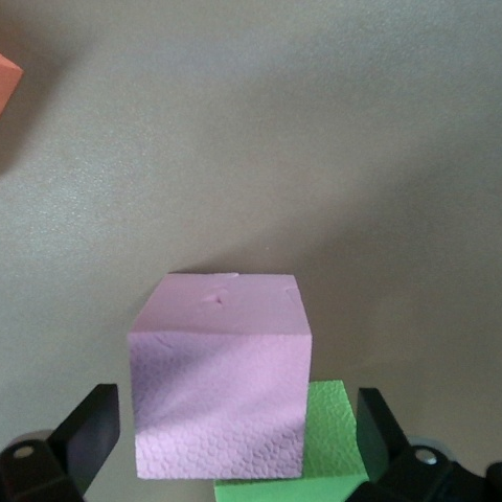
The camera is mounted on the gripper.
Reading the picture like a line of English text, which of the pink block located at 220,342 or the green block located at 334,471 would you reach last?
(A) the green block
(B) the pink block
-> A
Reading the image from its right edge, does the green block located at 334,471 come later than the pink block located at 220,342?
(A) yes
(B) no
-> B
